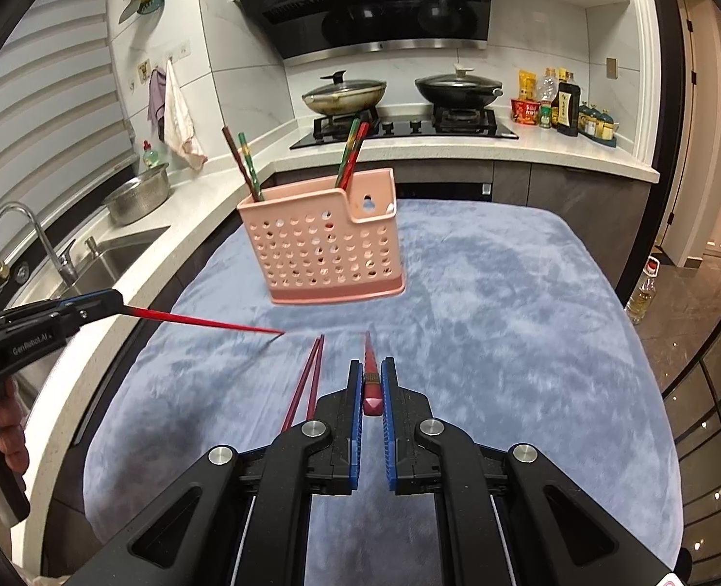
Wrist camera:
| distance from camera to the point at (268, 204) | 0.319 m. |
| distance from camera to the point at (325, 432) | 0.074 m. |
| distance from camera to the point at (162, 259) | 0.492 m. |
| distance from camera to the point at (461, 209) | 0.545 m. |
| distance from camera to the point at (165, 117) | 0.735 m. |
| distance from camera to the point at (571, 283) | 0.335 m. |
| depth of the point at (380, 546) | 0.171 m. |
